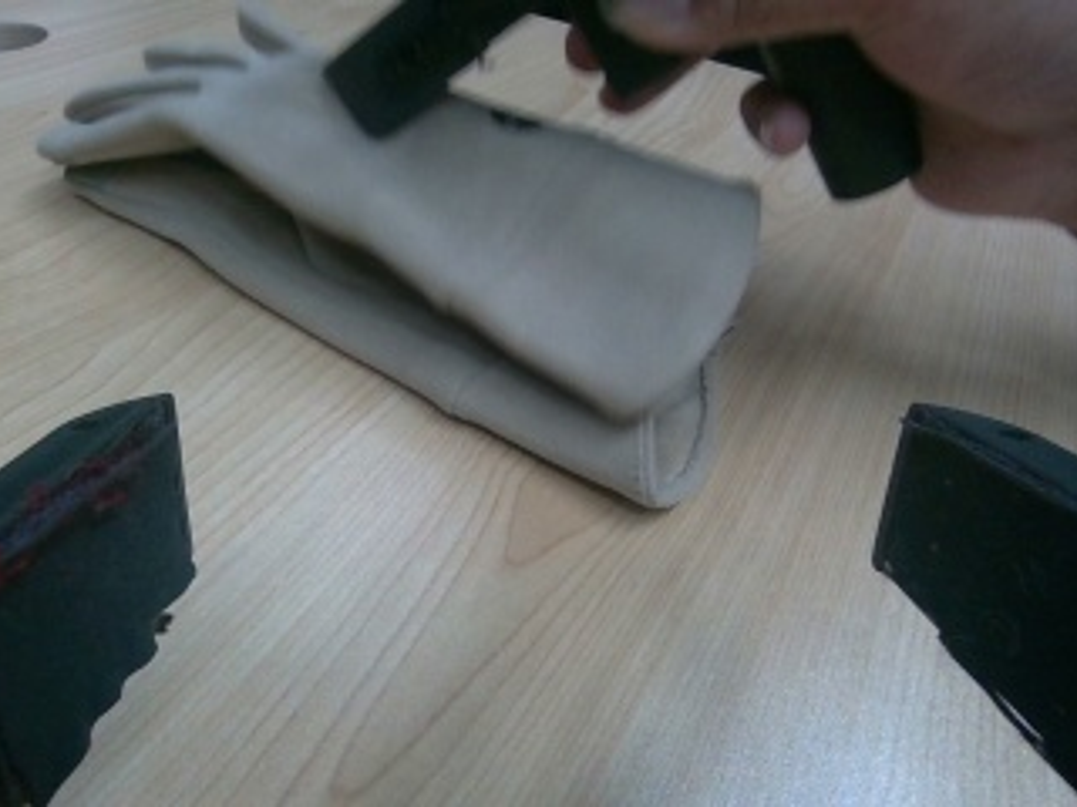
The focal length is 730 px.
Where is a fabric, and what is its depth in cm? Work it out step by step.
Position in the image: (516, 260)
Edges: (350, 354), (467, 105)
Span in the image = sqrt((467 - 350)^2 + (354 - 105)^2) = 275 px
Actual span: about 7.6 cm
Distance = focal length * actual span / span in the image = 730 * 7.6 / 275 = 20.2 cm
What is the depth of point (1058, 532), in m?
0.07
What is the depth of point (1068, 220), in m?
0.18
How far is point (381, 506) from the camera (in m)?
0.17
